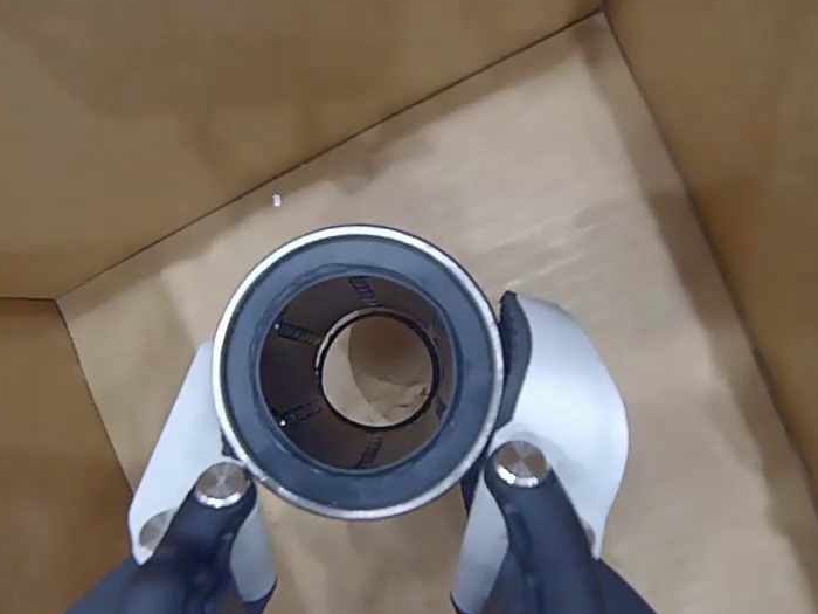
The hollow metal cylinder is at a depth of 188 millimeters.
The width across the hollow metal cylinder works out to 49 millimeters.
